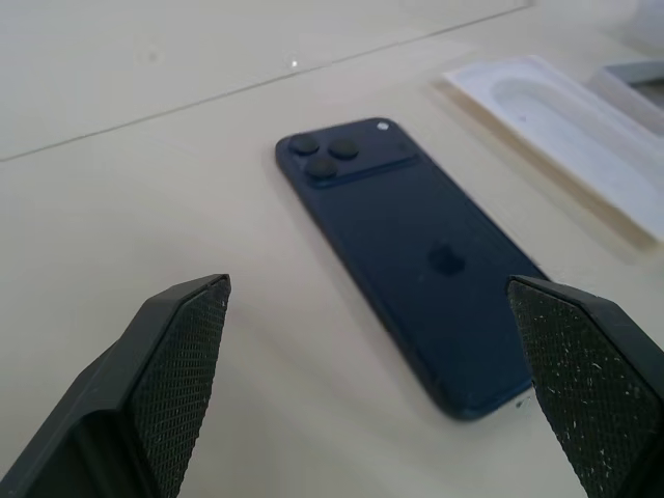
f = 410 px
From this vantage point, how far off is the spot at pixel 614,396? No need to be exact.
0.06 m
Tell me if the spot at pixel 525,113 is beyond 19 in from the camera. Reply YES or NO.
NO
